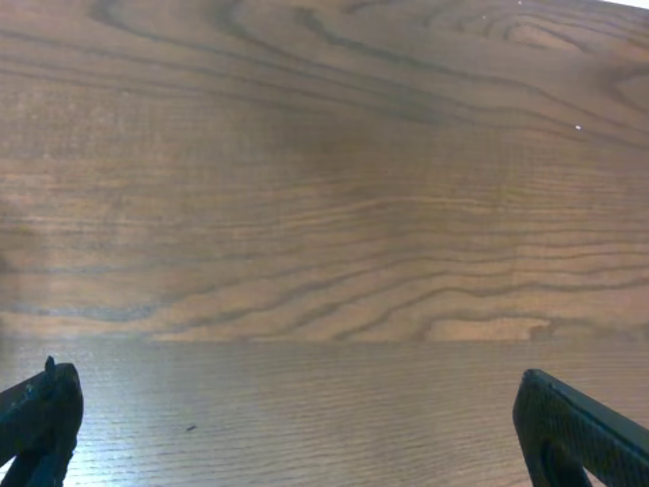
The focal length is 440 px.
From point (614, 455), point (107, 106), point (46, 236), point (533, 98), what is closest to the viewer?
point (614, 455)

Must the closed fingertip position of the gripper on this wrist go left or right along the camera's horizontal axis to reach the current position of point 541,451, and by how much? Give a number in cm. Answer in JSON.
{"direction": "right", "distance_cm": 4.9}

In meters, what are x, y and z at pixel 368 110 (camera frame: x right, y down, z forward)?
(0.038, -0.118, 0.390)

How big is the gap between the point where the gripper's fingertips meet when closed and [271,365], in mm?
254

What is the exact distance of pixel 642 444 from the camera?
0.067 meters

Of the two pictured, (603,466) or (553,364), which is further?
(553,364)

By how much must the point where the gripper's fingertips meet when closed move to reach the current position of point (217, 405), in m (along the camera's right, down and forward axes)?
(-0.075, 0.086, 0.229)

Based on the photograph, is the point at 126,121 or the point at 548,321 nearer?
the point at 126,121

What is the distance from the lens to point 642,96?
48.3 centimetres

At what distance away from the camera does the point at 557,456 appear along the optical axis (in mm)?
86

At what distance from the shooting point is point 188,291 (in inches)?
12.93

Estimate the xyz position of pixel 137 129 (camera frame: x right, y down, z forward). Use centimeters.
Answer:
(-14.7, -8.9, 33.3)

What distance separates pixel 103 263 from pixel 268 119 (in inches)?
6.81

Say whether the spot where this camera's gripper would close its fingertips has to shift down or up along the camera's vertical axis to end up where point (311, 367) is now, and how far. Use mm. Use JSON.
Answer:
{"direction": "down", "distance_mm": 63}

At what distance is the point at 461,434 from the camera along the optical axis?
0.375 meters

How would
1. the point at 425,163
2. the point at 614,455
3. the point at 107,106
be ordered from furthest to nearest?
the point at 425,163 → the point at 107,106 → the point at 614,455

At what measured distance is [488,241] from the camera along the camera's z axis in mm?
407

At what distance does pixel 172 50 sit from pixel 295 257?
19.6cm

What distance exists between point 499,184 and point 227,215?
9.95 inches

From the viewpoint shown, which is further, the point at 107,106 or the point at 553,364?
the point at 553,364

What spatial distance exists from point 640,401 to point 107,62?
559 millimetres

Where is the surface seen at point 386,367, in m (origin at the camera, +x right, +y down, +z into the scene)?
(0.050, 0.102, 0.364)

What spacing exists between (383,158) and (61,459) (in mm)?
341

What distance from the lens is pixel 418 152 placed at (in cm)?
39.9

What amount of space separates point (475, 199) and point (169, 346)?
11.49 inches

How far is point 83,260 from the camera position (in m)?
0.310

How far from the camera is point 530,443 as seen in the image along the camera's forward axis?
0.305 ft
